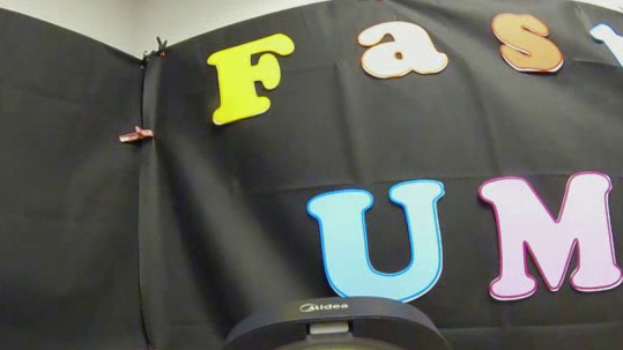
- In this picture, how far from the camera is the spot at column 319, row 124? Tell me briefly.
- The spot at column 319, row 124 sits 98.5 cm from the camera.
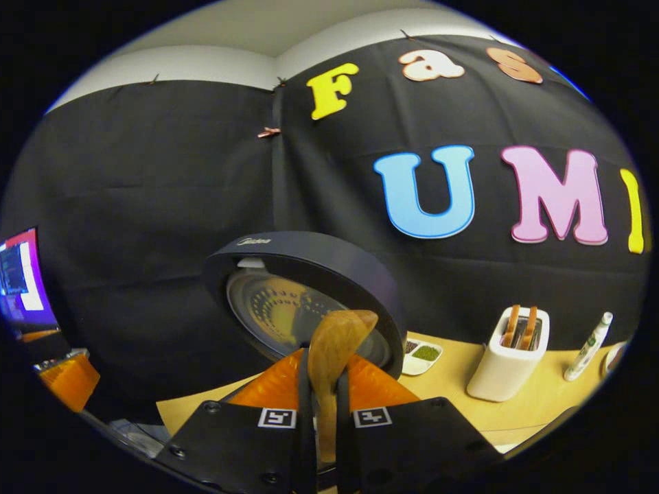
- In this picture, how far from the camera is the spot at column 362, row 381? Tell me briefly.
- The spot at column 362, row 381 sits 9.1 cm from the camera.
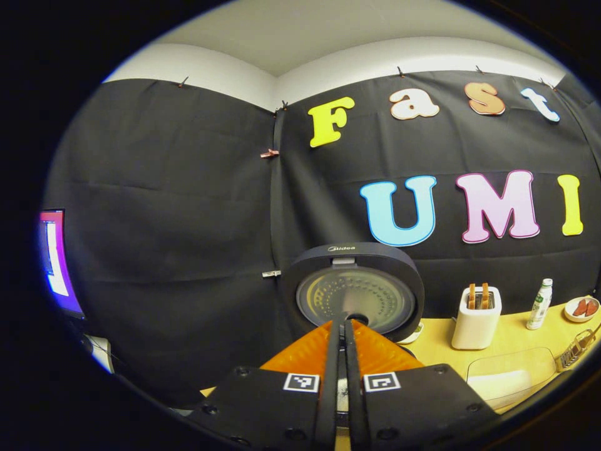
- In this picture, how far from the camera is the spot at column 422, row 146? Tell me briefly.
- The spot at column 422, row 146 sits 68.3 cm from the camera.
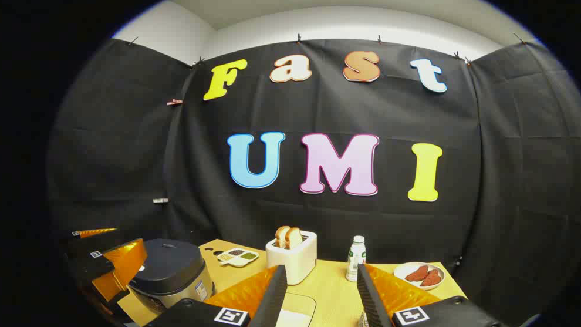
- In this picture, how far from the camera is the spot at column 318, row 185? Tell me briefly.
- The spot at column 318, row 185 sits 83.7 cm from the camera.
